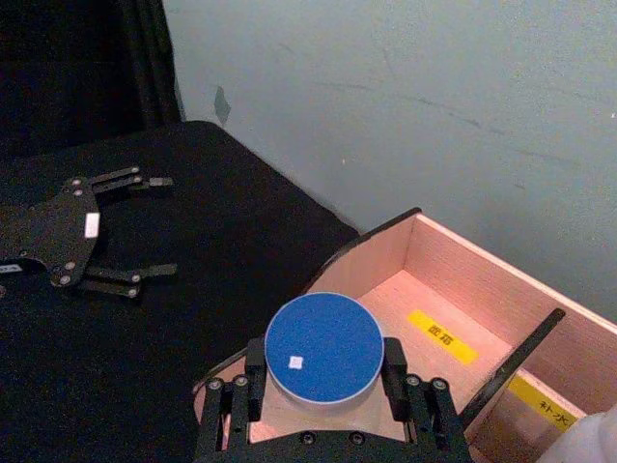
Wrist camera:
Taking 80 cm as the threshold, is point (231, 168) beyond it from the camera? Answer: Nope.
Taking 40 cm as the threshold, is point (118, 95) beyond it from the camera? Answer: Yep.
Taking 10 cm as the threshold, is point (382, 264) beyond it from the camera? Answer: Yep.
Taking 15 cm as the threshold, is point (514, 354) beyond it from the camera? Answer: Yep.
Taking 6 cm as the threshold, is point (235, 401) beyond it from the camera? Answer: Yep.
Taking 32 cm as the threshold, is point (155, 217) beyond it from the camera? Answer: Yep.
